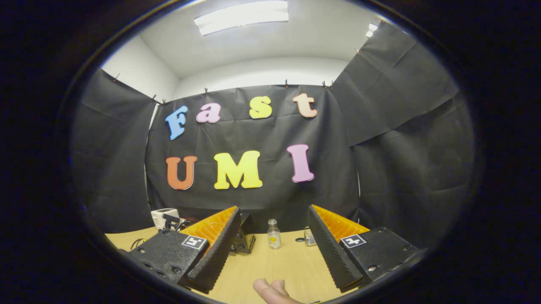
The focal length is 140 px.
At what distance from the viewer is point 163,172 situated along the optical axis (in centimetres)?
86.5

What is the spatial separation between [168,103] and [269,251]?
1.58 m

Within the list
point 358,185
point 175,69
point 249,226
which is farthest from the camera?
point 175,69

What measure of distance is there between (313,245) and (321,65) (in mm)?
2614

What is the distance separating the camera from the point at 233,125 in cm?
108.6

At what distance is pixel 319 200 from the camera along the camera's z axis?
899 mm

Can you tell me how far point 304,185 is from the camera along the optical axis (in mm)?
936

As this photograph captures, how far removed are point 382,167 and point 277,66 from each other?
6.701 feet

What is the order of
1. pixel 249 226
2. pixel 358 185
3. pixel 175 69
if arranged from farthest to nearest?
1. pixel 175 69
2. pixel 358 185
3. pixel 249 226

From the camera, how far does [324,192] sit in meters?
0.92

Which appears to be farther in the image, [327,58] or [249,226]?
[327,58]

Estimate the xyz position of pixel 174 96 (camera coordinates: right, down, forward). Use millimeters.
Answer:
(-1655, -1127, 1669)

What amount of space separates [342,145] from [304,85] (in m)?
0.82

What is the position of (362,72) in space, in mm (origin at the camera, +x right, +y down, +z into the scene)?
(719, -743, 708)

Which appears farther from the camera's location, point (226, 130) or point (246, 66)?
point (246, 66)

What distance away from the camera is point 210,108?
1105 millimetres

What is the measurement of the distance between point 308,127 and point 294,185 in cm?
53.9

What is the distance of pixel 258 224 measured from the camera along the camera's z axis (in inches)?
33.42

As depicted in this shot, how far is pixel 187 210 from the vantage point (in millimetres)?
840

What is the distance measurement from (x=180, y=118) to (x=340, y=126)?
4.767 ft

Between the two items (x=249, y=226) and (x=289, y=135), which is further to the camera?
(x=289, y=135)

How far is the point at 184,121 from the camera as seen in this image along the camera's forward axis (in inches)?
39.78

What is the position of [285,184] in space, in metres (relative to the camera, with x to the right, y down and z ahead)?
(0.099, 0.241, 0.938)
